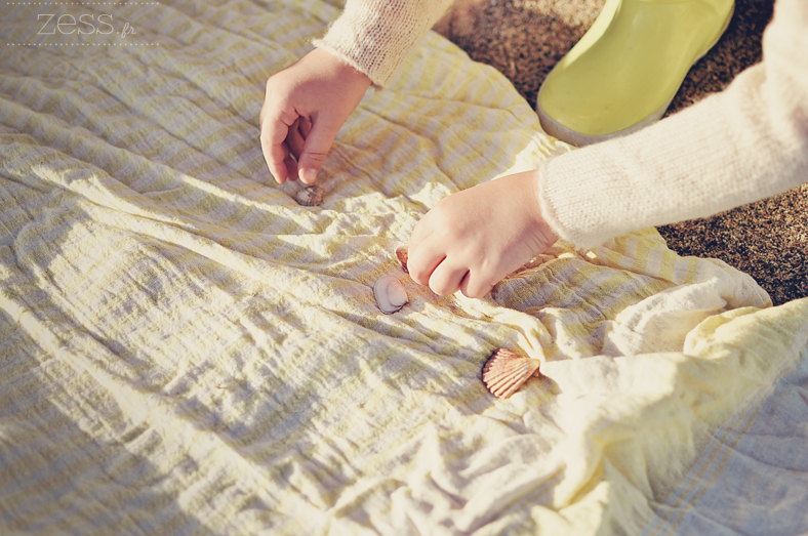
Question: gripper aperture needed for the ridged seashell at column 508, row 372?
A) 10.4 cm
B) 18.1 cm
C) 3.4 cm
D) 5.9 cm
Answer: C) 3.4 cm

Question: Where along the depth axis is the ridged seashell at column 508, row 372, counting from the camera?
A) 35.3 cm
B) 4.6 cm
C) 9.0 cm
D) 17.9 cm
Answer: A) 35.3 cm

